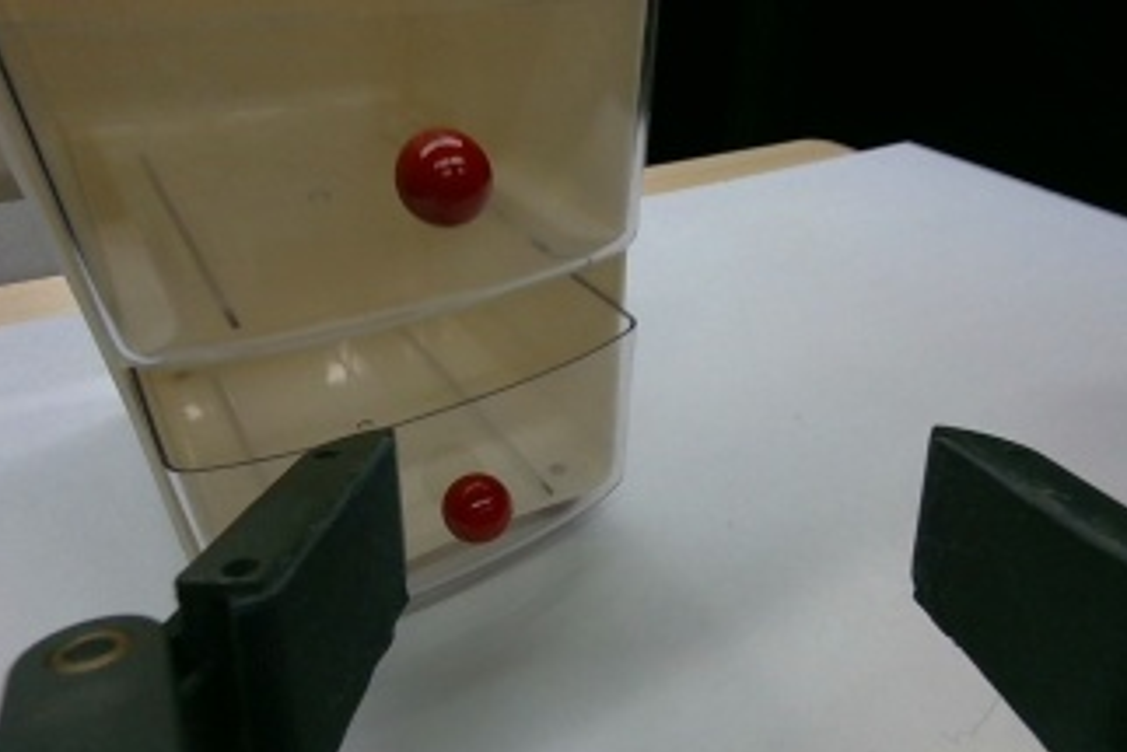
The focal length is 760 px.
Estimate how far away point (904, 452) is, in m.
0.302
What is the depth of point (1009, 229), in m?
0.500
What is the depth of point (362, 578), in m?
0.083
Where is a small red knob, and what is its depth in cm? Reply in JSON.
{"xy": [446, 173], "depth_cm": 13.0}
